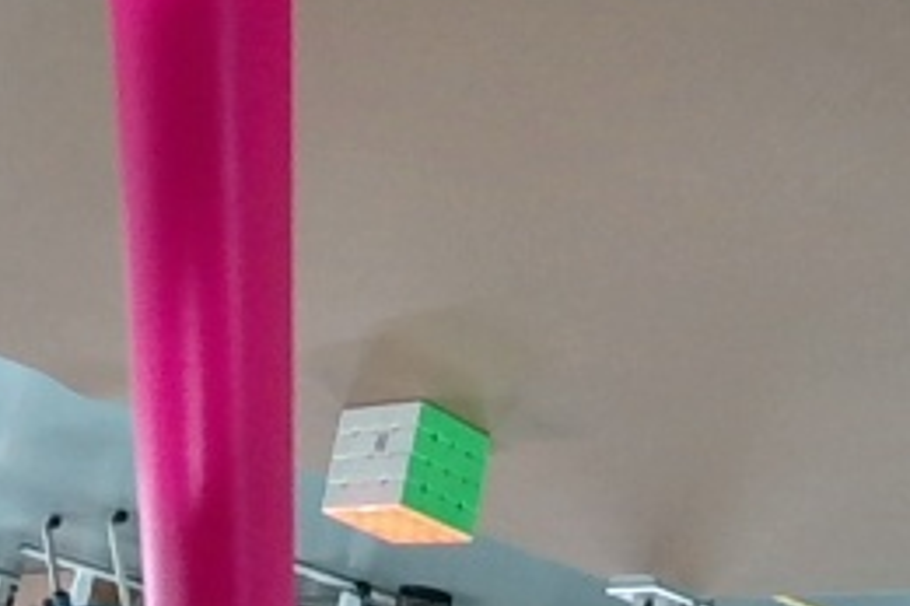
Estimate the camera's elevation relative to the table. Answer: about 223 mm
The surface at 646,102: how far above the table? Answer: about 0 mm
